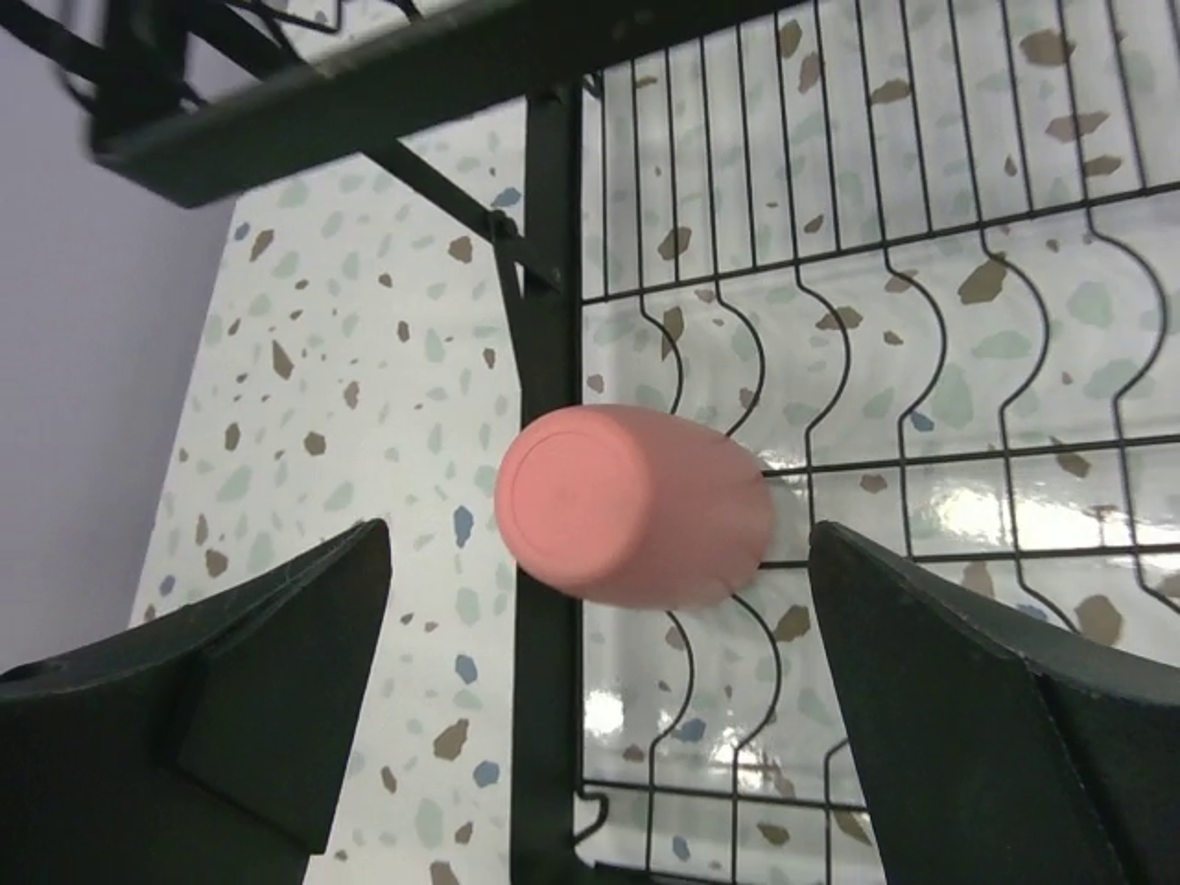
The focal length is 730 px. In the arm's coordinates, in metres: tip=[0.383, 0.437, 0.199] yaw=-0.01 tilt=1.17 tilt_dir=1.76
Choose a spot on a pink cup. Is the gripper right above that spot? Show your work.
Pink cup: pixel (629, 506)
Spot straight below the gripper: (789, 590)
Error right in the picture ≈ -0.015 m
Error up in the picture ≈ 0.016 m
Picture right, in the arm's axes = (cos(yaw), sin(yaw)) = (cos(-0.01), sin(-0.01)) = (1.000, -0.010)
Picture up, in the arm's axes = (-sin(yaw), cos(yaw)) = (0.010, 1.000)
Move = error right × picture right + error up × picture up = -0.015 × (1.000, -0.010) + 0.016 × (0.010, 1.000) = (-0.015, 0.016) m
Target = tip + move = (0.383, 0.437) + (-0.015, 0.016) = (0.368, 0.453) m
Length of the move = √((-0.015)² + 0.016²) = 0.022 m
Lined up (within 0.02 m)? 0.022 ≥ 0.02, so no
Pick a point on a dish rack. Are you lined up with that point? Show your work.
Dish rack: pixel (854, 235)
Spot straight below the gripper: (789, 590)
Error right in the picture ≈ 0.041 m
Error up in the picture ≈ 0.153 m
Picture right, in the arm's axes = (cos(yaw), sin(yaw)) = (cos(-0.01), sin(-0.01)) = (1.000, -0.010)
Picture up, in the arm's axes = (-sin(yaw), cos(yaw)) = (0.010, 1.000)
Move = error right × picture right + error up × picture up = 0.041 × (1.000, -0.010) + 0.153 × (0.010, 1.000) = (0.043, 0.153) m
Target = tip + move = (0.383, 0.437) + (0.043, 0.153) = (0.426, 0.590) m
Length of the move = √(0.043² + 0.153²) = 0.159 m
Lined up (within 0.02 m)? 0.159 ≥ 0.02, so no
